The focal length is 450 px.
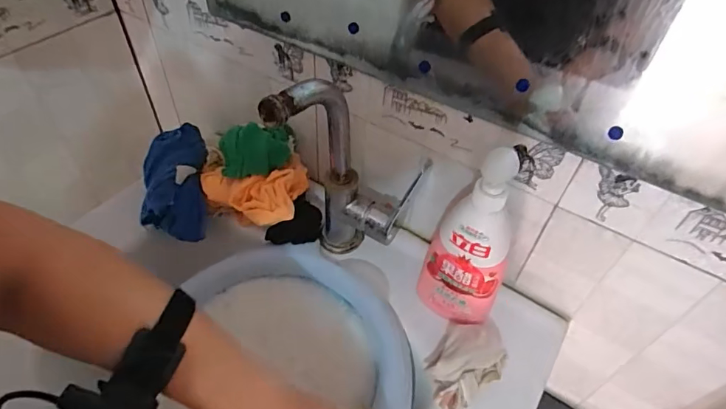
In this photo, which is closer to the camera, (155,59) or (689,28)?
(689,28)

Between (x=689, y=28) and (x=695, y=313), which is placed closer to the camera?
(x=689, y=28)

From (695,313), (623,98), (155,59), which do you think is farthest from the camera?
(155,59)

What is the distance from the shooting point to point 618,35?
0.33 m

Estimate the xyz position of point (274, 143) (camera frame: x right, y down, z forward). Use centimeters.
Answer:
(-10.5, -7.2, 53.9)

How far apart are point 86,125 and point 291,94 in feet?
1.71

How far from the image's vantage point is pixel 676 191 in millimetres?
371

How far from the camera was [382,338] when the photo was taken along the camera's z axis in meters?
0.52

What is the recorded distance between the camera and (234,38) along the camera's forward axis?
0.56 meters

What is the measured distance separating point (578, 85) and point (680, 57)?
0.07 meters

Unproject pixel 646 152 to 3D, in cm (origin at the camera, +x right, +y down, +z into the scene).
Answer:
(22.8, -4.2, 36.4)

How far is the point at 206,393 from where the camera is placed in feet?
1.11

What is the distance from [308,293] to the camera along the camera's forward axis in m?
0.56

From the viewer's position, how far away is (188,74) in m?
0.71

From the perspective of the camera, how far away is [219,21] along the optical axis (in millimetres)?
558

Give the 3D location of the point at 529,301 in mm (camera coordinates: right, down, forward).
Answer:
(201, 117, 547)

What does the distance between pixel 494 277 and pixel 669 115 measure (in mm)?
202

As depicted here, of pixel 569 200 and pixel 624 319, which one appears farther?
pixel 624 319

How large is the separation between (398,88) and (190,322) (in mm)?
296

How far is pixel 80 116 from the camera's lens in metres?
0.72

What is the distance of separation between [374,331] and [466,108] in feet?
0.90

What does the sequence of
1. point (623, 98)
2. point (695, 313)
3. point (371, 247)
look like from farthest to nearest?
1. point (371, 247)
2. point (695, 313)
3. point (623, 98)

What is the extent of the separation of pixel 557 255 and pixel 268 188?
33.8 cm
